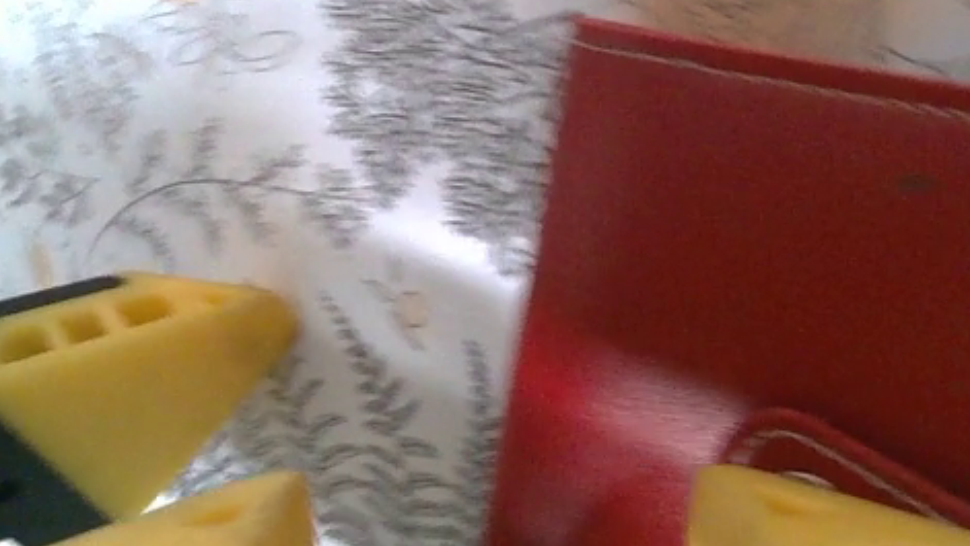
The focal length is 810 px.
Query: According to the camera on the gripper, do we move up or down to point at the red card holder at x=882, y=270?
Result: Up.
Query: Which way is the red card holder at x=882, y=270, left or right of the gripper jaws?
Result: Right.
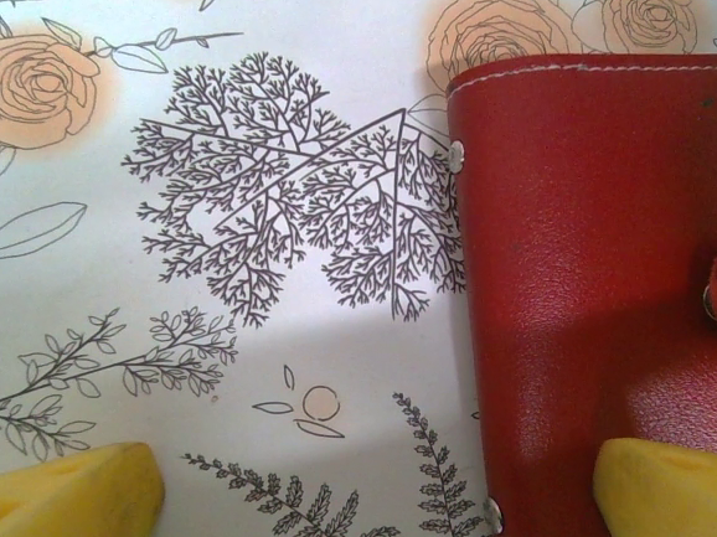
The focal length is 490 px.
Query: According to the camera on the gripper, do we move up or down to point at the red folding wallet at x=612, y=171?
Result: Up.
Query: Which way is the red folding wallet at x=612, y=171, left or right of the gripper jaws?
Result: Right.
